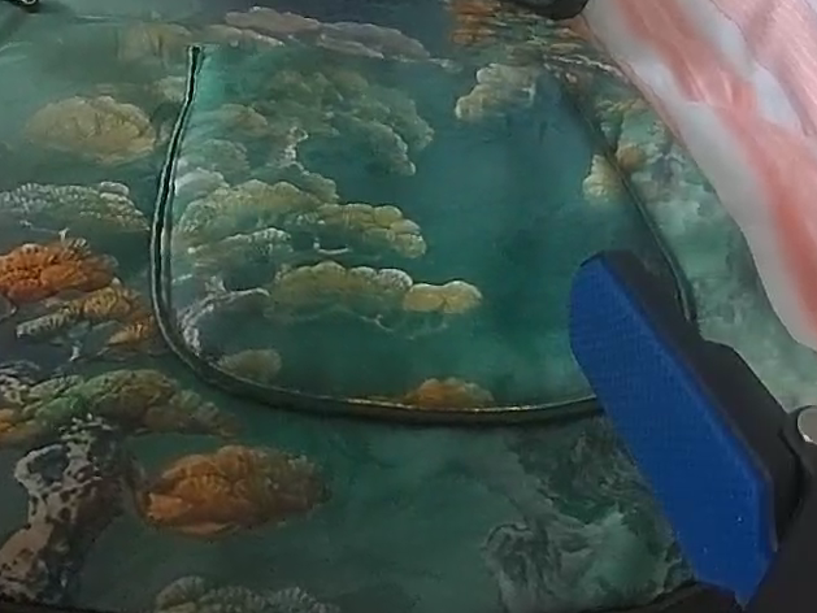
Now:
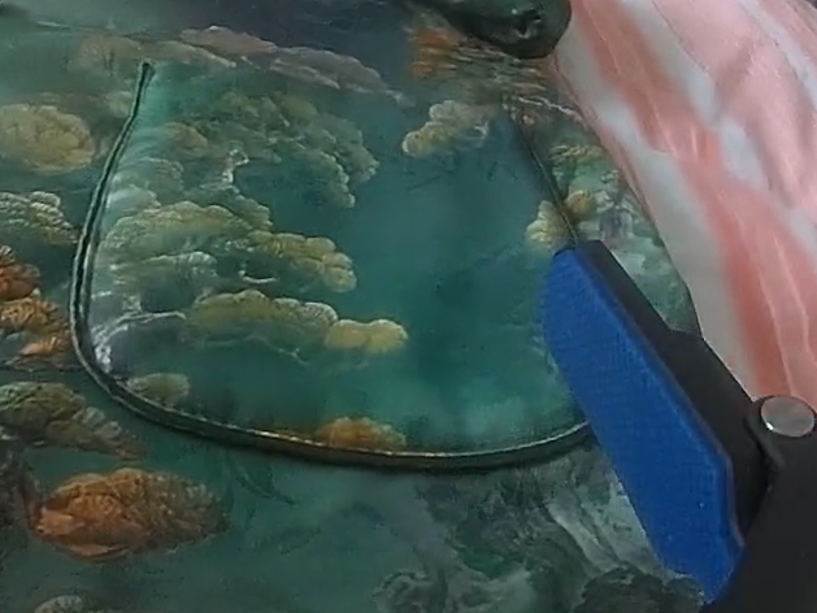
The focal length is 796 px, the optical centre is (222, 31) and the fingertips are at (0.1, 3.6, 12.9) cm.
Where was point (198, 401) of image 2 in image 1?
[289, 375]
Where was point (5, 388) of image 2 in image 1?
[100, 379]
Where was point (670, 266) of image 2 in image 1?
[723, 212]
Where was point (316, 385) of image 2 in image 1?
[400, 349]
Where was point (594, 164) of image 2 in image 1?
[639, 117]
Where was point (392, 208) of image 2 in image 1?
[452, 173]
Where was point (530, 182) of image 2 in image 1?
[580, 138]
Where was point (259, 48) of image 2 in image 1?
[303, 26]
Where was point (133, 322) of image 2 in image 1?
[217, 303]
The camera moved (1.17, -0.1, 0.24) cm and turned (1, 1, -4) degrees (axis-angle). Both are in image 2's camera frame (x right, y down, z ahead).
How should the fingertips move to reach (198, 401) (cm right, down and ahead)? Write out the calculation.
Same point in image 1: (289, 375)
Lens distortion: too large to triangulate
Estimated depth: about 15.7 cm
Right of the camera: about -0.5 cm
Down from the camera: about 7.9 cm
From the fingertips = (right, down, depth) - fingertips = (-0.5, 7.9, 15.7) - (0.1, 3.6, 12.9) = (-0.6, 4.3, 2.8) cm
Between the fingers? no
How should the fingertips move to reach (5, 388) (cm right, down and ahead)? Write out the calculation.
Same point in image 1: (100, 379)
Lens distortion: too large to triangulate
Estimated depth: about 15.0 cm
Right of the camera: about -4.5 cm
Down from the camera: about 7.5 cm
From the fingertips = (right, down, depth) - fingertips = (-4.5, 7.5, 15.0) - (0.1, 3.6, 12.9) = (-4.6, 3.9, 2.1) cm
Between the fingers? no
